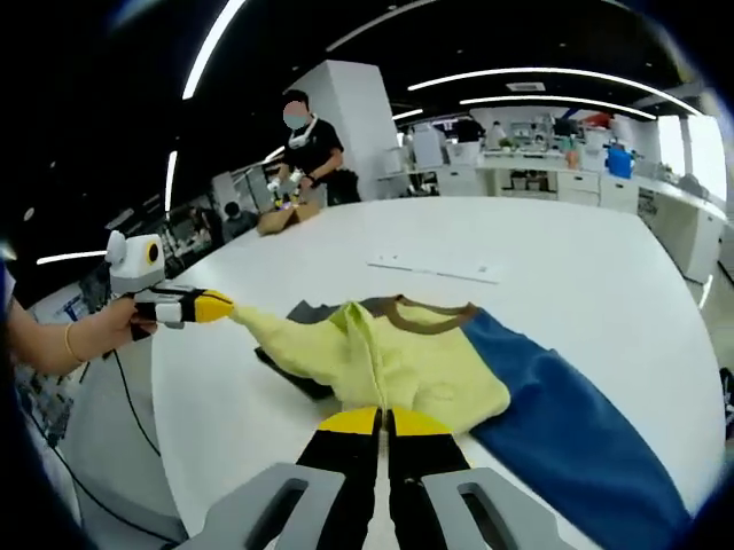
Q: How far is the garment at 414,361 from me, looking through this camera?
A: about 28.0 cm
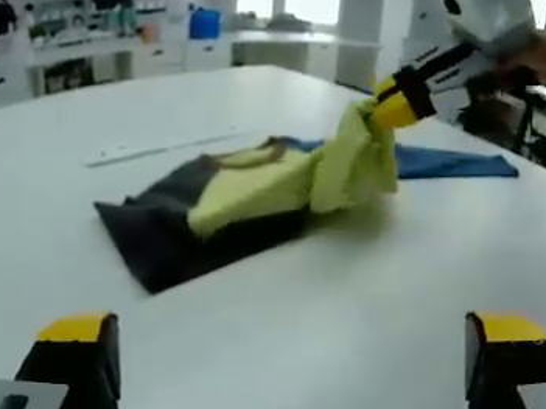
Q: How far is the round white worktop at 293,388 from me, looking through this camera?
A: about 19.0 cm
